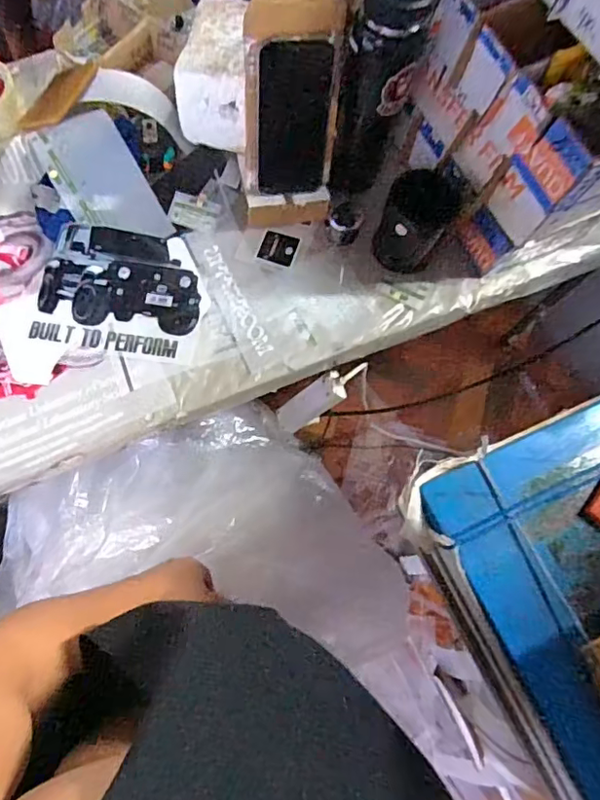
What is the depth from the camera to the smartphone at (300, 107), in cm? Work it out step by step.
Opposite edges: (296, 41), (294, 194)
Actual span across the line of sight ≈ 17.4 cm
Apparent span = √((296 − 294)² + (194 − 41)²) = 153 px
Focal length ≈ 550 px
Depth = focal length × actual span ÷ apparent span = 550 × 17.4 ÷ 153 = 62.5 cm
